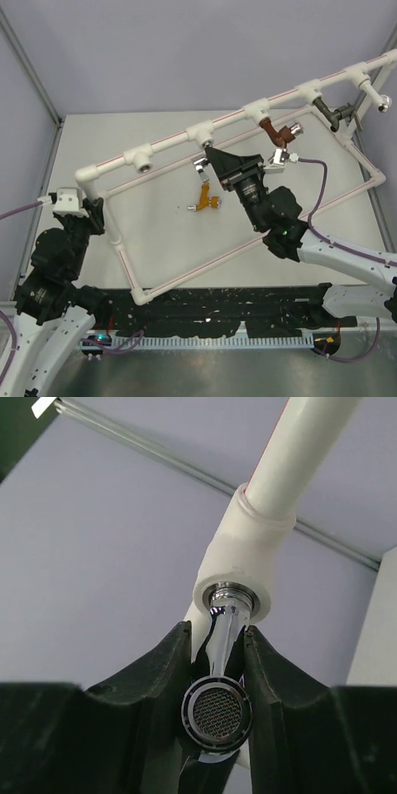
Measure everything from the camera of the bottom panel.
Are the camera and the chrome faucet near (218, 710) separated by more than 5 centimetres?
yes

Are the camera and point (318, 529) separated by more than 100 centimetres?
no

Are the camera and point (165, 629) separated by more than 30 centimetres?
yes

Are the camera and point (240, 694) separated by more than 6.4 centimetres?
yes

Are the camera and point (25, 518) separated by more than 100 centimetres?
no

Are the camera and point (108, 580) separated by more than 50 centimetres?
yes

